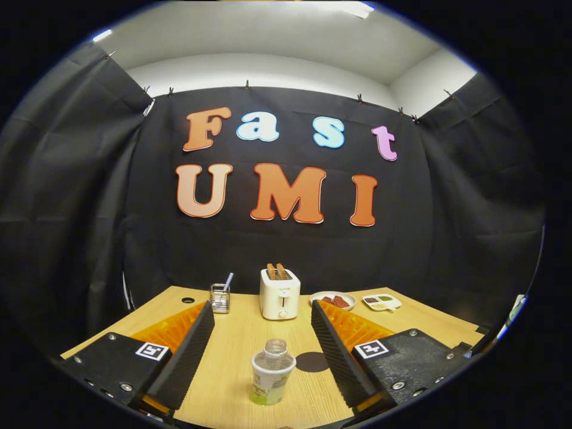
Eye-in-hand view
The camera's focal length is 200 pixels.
Which sits further from the lens, the wooden table at column 240, row 346 or the white toaster at column 279, row 292?
Answer: I think the white toaster.
Need the farther of the divided white dish at column 382, row 302 and the round dark coaster at column 313, row 361 from the camera.
Answer: I'd go with the divided white dish.
From the camera's point of view, is the spot at pixel column 260, row 227 more than 70 in away?
Answer: no
